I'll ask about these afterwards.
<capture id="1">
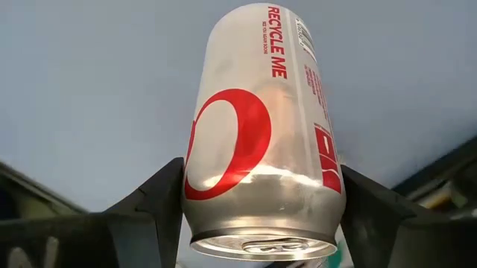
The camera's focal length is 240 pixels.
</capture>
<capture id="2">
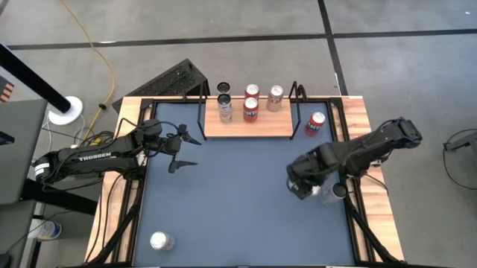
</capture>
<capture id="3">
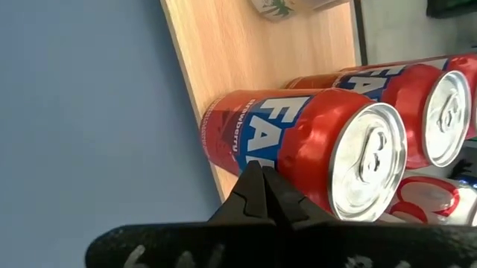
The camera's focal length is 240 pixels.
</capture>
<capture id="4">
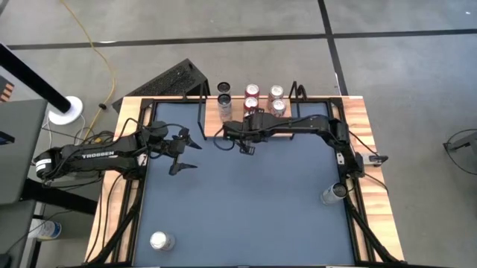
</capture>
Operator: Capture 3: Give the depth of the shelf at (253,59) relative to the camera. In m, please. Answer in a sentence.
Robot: Along the camera's viewing axis, the shelf at (253,59) is 0.201 m out.
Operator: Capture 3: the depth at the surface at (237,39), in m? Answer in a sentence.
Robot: Along the camera's viewing axis, the surface at (237,39) is 0.192 m out.
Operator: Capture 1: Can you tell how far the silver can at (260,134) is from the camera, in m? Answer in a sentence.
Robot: Looking through the camera, the silver can at (260,134) is about 0.082 m away.
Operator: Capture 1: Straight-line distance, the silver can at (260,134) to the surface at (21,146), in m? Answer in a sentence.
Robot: distance from the silver can at (260,134) to the surface at (21,146) is roughly 0.328 m
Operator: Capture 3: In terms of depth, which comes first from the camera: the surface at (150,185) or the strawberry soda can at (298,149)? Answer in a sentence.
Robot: When the surface at (150,185) and the strawberry soda can at (298,149) are compared by distance to the camera, the closer is the strawberry soda can at (298,149).
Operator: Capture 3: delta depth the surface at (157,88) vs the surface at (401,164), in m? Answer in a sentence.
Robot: Relative to the camera, the surface at (157,88) is deeper than the surface at (401,164) by 0.099 m.
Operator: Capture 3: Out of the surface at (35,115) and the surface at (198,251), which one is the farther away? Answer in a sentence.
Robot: Of the pair the surface at (35,115) and the surface at (198,251), the one farther out is the surface at (35,115).
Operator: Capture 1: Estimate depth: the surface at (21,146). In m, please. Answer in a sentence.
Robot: The depth of the surface at (21,146) is 0.278 m.
